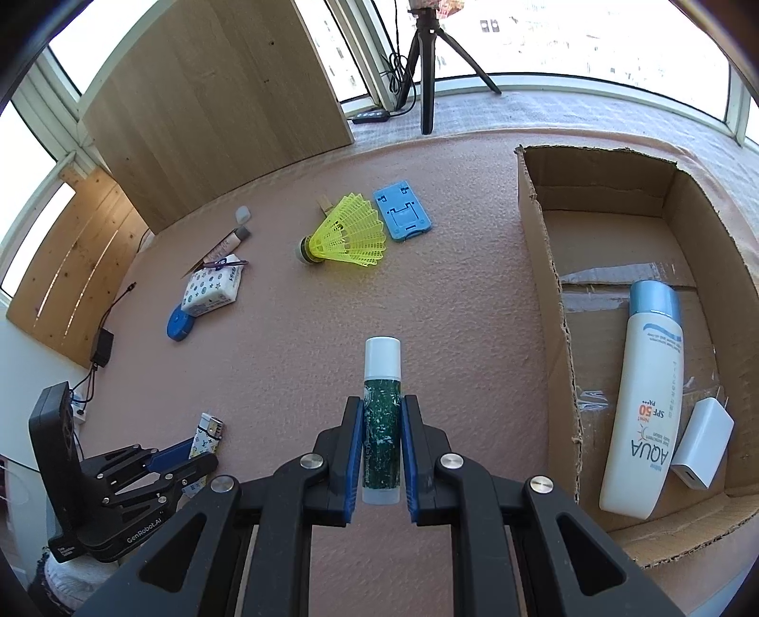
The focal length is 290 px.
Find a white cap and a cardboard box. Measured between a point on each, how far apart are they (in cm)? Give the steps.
White cap: pixel (383, 350), depth ≈ 12.6 cm
Cardboard box: pixel (607, 219), depth ≈ 17.9 cm
Difference across the image ≈ 21.6 cm
Depth difference = 17.9 − 12.6 = 5.3 cm
Total distance = √(difference across the image² + depth difference²) = √(21.6² + 5.3²) = 22.2 cm
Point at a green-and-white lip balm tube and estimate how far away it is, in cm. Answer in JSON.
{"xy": [380, 482], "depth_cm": 10.1}
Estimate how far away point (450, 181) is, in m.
0.259
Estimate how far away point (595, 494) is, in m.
0.112
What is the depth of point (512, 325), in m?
0.179
